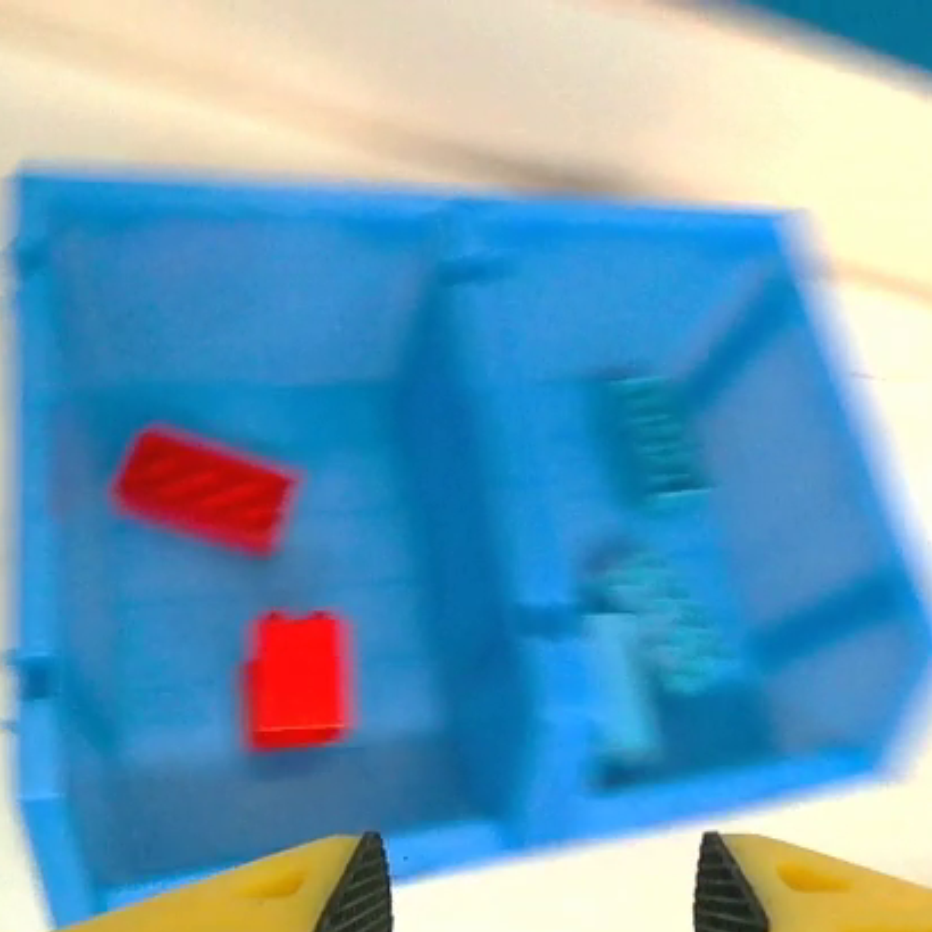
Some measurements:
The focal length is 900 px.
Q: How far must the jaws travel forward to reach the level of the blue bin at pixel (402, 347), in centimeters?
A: 32.2cm
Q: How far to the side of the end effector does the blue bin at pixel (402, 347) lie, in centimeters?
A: 5.9cm to the left
